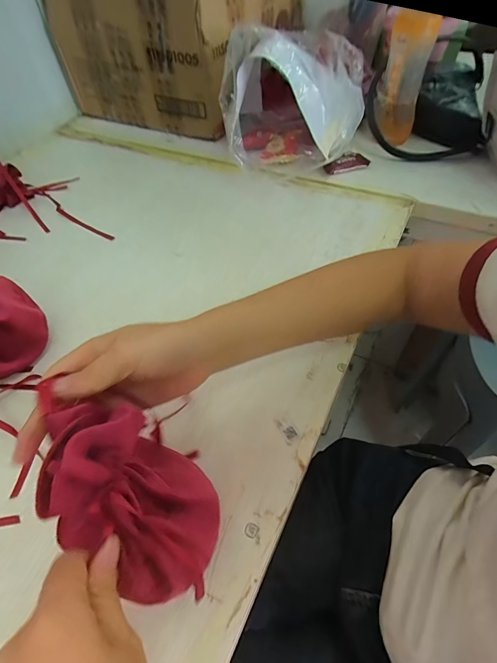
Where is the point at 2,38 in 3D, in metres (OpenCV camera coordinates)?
(-0.399, -0.475, 0.591)

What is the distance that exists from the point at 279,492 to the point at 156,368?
5.65 inches

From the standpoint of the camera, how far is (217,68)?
563mm

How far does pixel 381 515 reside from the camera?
0.382 meters

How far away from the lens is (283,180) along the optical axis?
56.5 cm

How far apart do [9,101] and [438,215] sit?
2.417ft

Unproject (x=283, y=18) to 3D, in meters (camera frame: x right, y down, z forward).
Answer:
(0.069, -0.626, 0.729)

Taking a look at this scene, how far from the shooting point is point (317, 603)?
1.177 ft

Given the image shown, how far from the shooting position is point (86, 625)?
0.154 meters

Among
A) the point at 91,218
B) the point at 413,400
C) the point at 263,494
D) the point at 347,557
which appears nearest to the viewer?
the point at 263,494

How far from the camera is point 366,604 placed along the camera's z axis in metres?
0.350

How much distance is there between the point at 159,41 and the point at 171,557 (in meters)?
0.684

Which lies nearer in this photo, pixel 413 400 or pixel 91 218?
pixel 91 218

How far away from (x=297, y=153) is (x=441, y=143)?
0.225 m

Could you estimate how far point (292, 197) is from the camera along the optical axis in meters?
0.540

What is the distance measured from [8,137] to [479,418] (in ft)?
3.199

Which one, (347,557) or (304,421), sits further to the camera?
(347,557)

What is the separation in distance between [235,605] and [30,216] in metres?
0.559

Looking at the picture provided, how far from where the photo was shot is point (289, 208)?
0.519 meters

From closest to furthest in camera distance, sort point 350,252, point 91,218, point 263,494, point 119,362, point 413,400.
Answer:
point 119,362 → point 263,494 → point 350,252 → point 91,218 → point 413,400

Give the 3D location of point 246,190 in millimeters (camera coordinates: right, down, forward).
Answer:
(-3, -206, 532)

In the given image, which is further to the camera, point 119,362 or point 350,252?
point 350,252

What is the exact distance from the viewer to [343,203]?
0.524 m
